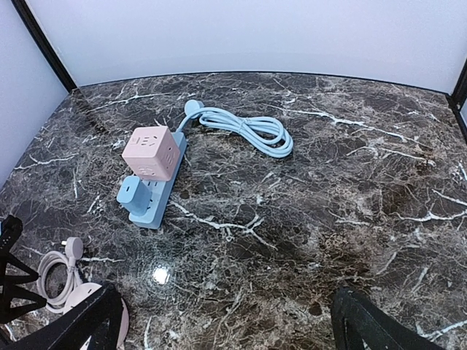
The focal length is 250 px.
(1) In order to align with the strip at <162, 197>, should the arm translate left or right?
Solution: Left
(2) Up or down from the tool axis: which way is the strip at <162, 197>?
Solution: Down
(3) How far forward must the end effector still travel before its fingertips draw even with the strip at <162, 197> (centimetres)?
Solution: Roughly 25.1 cm
